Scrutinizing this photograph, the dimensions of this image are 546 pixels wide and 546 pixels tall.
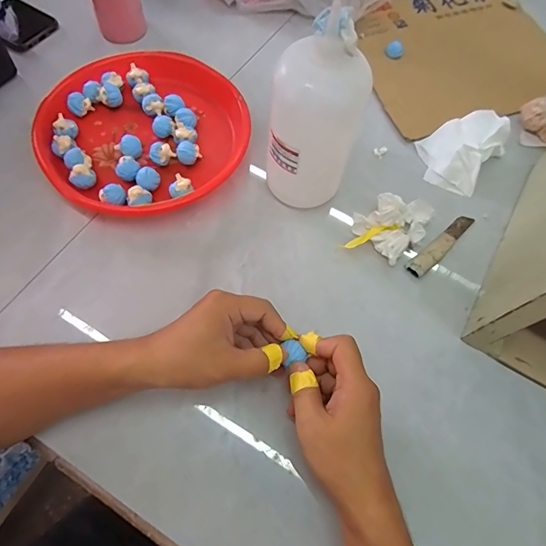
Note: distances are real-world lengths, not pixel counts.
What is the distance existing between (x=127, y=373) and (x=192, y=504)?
136 mm

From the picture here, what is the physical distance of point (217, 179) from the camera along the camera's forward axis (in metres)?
0.466

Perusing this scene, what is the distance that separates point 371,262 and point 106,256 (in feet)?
0.987

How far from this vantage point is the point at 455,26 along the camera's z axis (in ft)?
2.135

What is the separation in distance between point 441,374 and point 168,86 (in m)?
0.506

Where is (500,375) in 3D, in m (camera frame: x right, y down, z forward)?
(0.235, 0.106, 0.414)

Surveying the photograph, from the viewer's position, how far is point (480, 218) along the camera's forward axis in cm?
50.1

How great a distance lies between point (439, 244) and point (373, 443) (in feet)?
0.866

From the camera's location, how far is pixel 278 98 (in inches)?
14.82

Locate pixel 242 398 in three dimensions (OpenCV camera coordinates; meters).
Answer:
(-0.030, 0.123, 0.393)

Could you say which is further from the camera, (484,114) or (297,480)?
(484,114)

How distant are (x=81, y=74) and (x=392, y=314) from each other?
493mm

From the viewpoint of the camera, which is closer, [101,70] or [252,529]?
[252,529]

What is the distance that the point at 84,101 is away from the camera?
514 millimetres

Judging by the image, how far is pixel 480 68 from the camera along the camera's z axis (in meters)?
0.614

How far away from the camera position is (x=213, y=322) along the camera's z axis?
343 mm

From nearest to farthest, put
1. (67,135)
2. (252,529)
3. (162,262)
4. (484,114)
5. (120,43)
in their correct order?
1. (252,529)
2. (162,262)
3. (67,135)
4. (484,114)
5. (120,43)

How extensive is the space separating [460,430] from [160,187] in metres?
0.418

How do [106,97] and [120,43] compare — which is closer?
[106,97]

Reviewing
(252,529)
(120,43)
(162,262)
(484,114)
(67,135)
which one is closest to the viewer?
(252,529)

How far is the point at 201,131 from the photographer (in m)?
0.536

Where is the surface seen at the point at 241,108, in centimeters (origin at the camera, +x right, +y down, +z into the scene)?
(-3.9, -20.6, 50.2)

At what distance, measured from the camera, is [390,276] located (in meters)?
0.460
